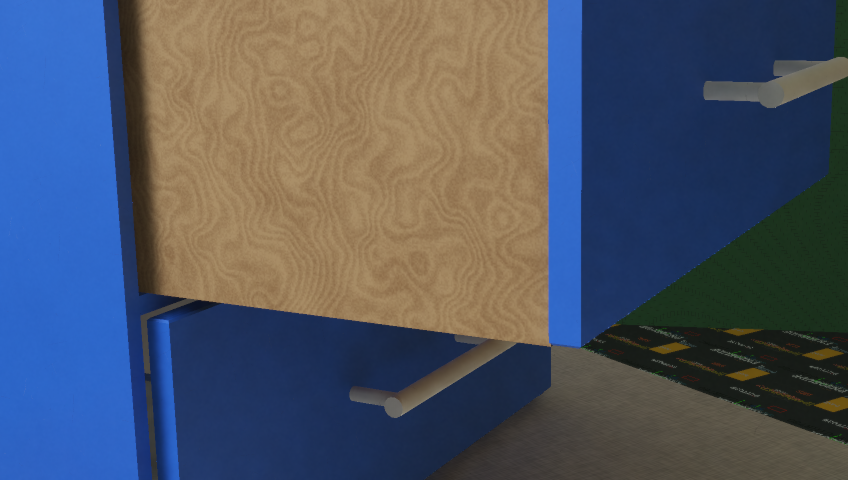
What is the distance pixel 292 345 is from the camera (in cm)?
61.5

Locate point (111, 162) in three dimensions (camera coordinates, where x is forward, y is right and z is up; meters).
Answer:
(0.514, -0.125, 0.031)

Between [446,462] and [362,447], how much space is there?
10.2 cm

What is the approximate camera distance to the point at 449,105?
45.1 cm

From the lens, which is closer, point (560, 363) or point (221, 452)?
point (221, 452)

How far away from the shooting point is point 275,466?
611mm

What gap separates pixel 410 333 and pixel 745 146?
0.216m

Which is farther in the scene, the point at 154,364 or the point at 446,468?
the point at 446,468

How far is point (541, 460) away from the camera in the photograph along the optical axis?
797 mm

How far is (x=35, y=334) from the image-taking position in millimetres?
555

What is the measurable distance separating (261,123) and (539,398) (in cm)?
46.8

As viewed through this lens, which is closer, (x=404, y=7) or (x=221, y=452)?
(x=404, y=7)

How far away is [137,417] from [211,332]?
0.049m

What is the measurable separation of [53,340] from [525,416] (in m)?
0.404

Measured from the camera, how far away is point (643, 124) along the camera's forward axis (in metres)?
0.480

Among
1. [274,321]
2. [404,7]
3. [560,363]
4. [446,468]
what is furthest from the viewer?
[560,363]

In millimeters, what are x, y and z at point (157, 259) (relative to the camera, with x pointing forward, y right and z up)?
(532, -111, -8)

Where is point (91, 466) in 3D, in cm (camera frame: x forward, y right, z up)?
(55.4, -14.4, -9.8)

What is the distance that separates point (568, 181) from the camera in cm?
43.3

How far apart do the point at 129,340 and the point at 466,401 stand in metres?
0.301

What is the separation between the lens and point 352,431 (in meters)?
0.670

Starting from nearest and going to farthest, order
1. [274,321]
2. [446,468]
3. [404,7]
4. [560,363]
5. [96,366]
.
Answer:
[404,7] < [96,366] < [274,321] < [446,468] < [560,363]

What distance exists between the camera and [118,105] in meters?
0.513
